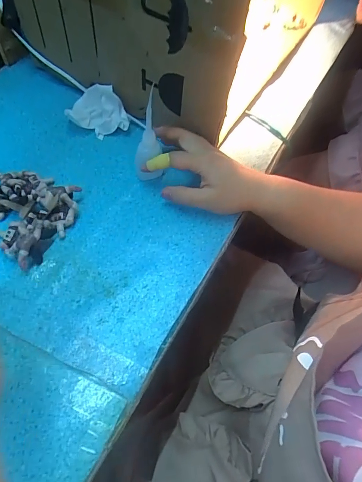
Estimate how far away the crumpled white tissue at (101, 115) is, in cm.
45.6
